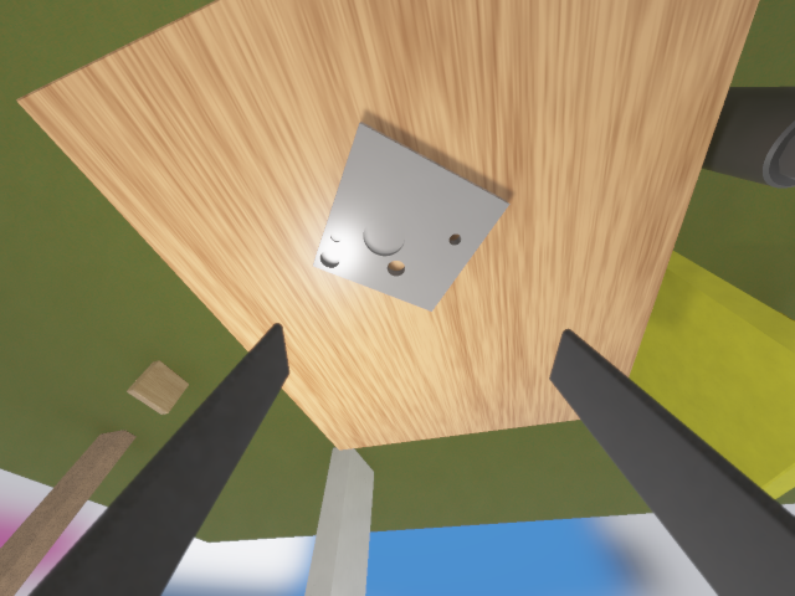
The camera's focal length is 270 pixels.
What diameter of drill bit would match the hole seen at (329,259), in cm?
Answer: approximately 2.7 centimeters
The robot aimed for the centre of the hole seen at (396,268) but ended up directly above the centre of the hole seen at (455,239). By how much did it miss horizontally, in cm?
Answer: approximately 8.7 centimeters
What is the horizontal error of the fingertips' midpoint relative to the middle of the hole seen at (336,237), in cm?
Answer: approximately 11.3 centimeters
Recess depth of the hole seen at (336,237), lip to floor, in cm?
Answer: approximately 0.4 centimeters
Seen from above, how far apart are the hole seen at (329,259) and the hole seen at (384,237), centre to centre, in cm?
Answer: approximately 8.1 centimeters
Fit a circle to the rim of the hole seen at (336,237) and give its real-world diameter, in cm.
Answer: approximately 1.4 centimeters
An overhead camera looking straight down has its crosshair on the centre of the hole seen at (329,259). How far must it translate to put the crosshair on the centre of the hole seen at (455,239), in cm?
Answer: approximately 16.7 centimeters
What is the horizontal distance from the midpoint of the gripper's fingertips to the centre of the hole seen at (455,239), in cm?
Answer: approximately 9.4 centimeters
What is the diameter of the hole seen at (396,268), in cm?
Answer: approximately 2.5 centimeters
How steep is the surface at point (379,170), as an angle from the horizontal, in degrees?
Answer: approximately 0°
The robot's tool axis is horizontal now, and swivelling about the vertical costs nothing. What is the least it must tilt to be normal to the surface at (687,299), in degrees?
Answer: approximately 0°
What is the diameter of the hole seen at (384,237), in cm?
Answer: approximately 5.3 centimeters
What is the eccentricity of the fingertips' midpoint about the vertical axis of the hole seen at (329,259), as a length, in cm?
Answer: approximately 14.4 centimeters
